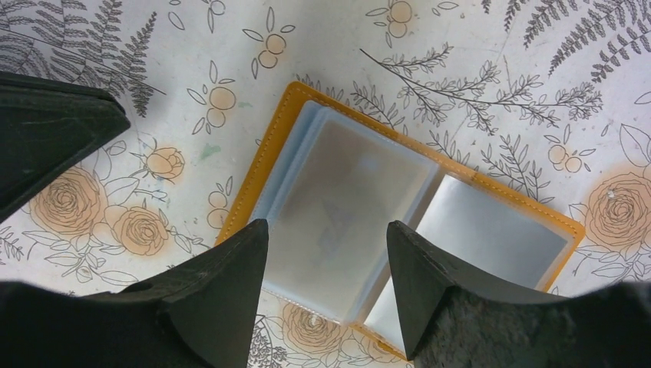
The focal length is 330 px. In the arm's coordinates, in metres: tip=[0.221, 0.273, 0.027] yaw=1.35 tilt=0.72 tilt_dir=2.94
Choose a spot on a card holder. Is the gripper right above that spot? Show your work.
Card holder: pixel (345, 176)
Going straight down, the gripper lands at: (327, 219)
Offset right in the image: about 0.008 m
Offset up in the image: about 0.022 m
Image right, in the arm's axes = (cos(yaw), sin(yaw)) = (cos(1.35), sin(1.35)) = (0.219, 0.976)
Image up, in the arm's axes = (-sin(yaw), cos(yaw)) = (-0.976, 0.219)
Move = offset right * image right + offset up * image up = 0.008 * (0.219, 0.976) + 0.022 * (-0.976, 0.219) = (-0.020, 0.013) m
New position = tip + move = (0.221, 0.273) + (-0.020, 0.013) = (0.201, 0.286) m
Length of the move = sqrt((-0.020)^2 + 0.013^2) = 0.024 m
Lined up (within 0.02 m)? 0.024 >= 0.02, so no
